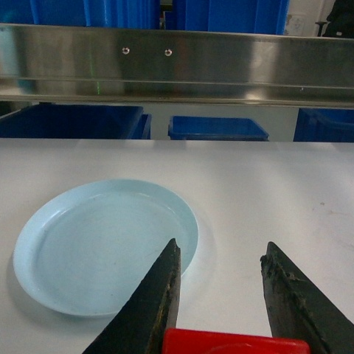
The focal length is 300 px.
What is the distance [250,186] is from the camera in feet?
1.40

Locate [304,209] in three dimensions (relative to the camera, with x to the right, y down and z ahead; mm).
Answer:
(171, 43, 384)

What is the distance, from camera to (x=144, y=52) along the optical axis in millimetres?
415

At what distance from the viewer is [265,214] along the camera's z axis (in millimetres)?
374

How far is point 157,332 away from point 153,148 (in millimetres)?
457

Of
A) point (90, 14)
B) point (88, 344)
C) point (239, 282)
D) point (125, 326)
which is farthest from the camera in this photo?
point (90, 14)

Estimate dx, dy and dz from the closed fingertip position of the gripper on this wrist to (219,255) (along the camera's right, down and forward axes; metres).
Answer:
(0.031, 0.060, 0.213)

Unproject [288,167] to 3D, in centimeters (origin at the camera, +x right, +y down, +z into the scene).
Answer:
(18.4, -1.6, 47.4)

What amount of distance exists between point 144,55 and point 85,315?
0.34m

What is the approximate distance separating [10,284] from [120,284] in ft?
0.34

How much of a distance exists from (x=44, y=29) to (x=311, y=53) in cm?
36.4

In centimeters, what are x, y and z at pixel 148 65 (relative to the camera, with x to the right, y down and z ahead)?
(-4.1, -15.9, 42.7)

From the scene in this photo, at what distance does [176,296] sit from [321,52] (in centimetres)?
44.0

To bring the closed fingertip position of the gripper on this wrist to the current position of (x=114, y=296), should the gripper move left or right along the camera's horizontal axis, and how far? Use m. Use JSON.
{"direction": "left", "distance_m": 0.071}

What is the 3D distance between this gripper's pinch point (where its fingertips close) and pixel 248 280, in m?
0.21

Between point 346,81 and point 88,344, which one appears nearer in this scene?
point 88,344

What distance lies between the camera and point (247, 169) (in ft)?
1.52

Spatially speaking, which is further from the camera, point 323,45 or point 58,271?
point 323,45

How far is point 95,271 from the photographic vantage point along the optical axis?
29.0 cm

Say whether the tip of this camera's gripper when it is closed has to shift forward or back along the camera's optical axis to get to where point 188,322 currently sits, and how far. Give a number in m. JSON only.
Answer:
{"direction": "forward", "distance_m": 0.145}

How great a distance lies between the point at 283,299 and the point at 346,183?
43.1 cm

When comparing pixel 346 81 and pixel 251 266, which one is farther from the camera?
pixel 346 81

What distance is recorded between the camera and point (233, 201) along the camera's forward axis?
1.303ft

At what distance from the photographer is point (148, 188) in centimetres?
38.1

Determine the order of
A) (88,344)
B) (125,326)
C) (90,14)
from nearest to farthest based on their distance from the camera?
1. (125,326)
2. (88,344)
3. (90,14)

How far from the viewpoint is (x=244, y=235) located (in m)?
0.34

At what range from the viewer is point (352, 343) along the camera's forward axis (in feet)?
0.19
